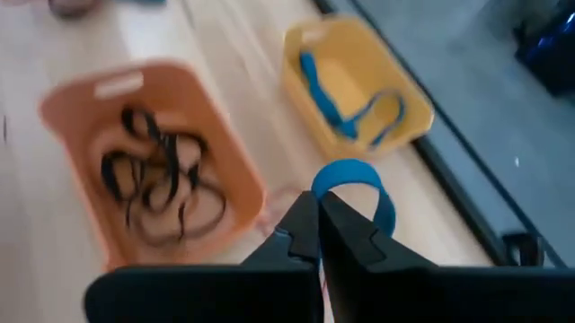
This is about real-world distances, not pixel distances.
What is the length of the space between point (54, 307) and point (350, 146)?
32.3cm

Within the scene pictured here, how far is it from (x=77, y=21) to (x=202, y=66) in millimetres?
177

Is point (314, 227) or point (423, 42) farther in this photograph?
point (423, 42)

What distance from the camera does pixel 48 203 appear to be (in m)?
0.292

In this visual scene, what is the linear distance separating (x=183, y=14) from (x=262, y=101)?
0.195 metres

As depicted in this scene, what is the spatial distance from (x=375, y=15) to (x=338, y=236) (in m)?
2.320

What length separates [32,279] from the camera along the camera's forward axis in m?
0.262

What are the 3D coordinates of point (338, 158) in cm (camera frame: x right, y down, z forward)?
(6.6, -0.3, 37.3)

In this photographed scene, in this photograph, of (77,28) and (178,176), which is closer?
(178,176)

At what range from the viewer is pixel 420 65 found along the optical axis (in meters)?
1.920

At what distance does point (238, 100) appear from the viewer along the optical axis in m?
0.405

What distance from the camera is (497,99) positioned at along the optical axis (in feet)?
6.437

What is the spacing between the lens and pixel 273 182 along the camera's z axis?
36.4 cm

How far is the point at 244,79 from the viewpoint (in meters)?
0.425

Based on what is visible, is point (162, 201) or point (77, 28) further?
point (77, 28)

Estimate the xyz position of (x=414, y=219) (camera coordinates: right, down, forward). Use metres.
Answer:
(0.172, 0.079, 0.391)

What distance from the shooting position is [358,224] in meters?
0.078

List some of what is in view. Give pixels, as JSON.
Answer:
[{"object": "blue band", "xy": [352, 178]}]
